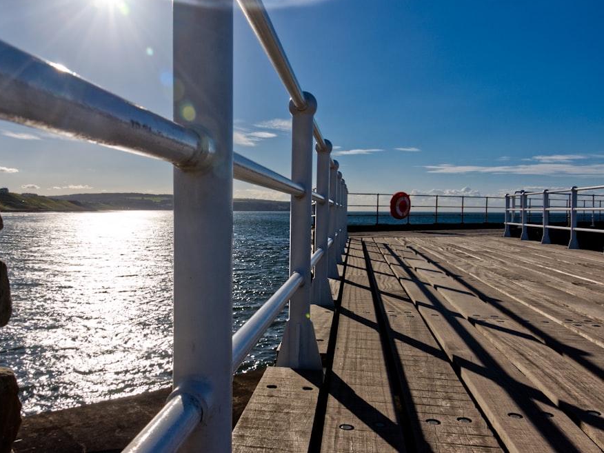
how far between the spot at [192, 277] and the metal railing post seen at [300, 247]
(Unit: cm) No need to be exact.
120

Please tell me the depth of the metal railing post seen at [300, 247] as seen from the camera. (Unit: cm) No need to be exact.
231

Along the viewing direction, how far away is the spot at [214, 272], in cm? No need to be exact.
114

